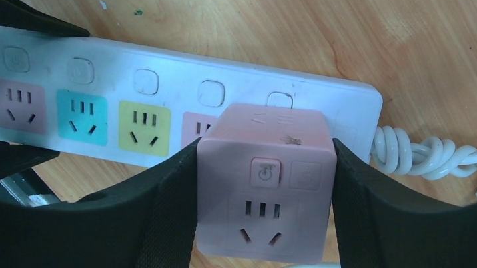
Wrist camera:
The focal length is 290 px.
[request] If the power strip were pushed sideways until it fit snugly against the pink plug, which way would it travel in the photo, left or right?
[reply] right
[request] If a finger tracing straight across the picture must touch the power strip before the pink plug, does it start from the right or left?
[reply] left
